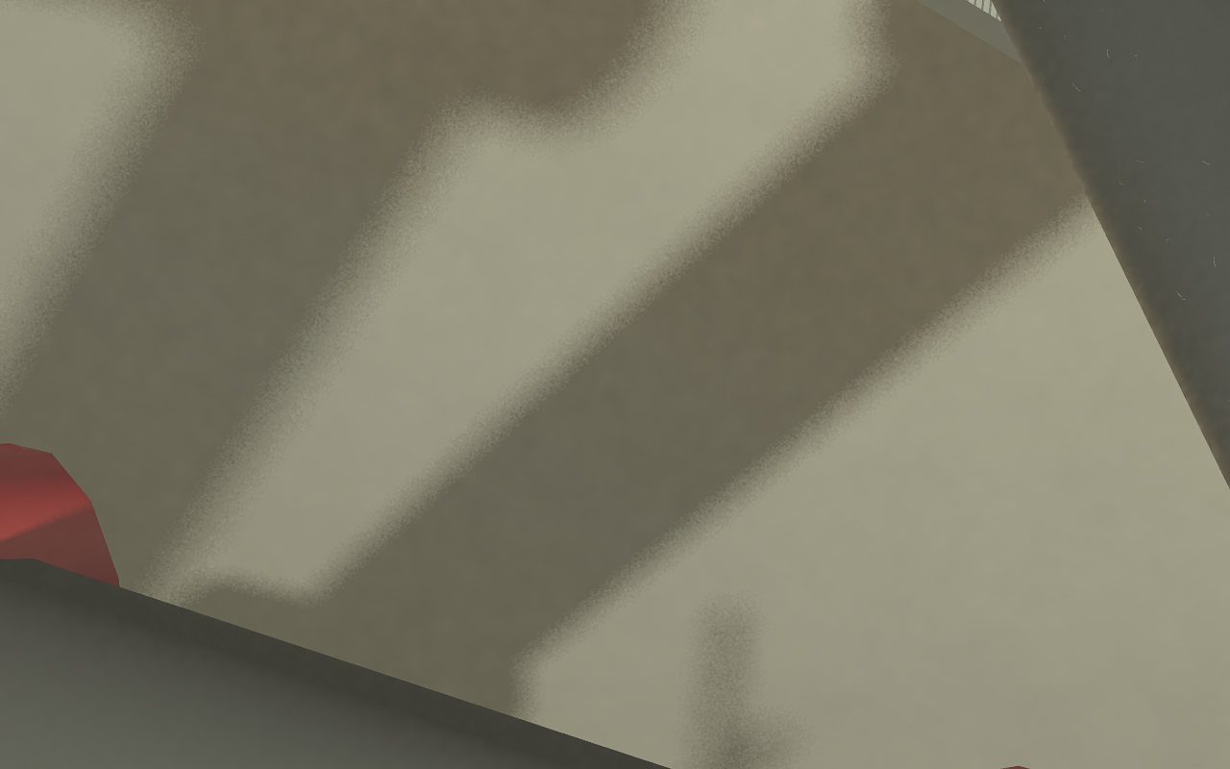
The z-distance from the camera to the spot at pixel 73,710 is 0.68 m.
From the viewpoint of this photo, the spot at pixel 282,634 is 1.68 m away.
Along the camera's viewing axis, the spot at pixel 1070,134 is 0.88 m out.
